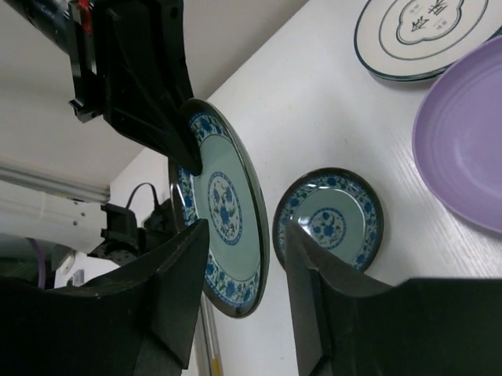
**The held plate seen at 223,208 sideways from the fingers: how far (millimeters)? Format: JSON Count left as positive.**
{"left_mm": 20}

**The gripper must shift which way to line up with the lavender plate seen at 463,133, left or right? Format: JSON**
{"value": "right"}

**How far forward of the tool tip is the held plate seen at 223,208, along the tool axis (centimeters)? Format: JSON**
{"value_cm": 5.3}

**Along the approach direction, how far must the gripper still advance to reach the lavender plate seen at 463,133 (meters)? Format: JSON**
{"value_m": 0.157}

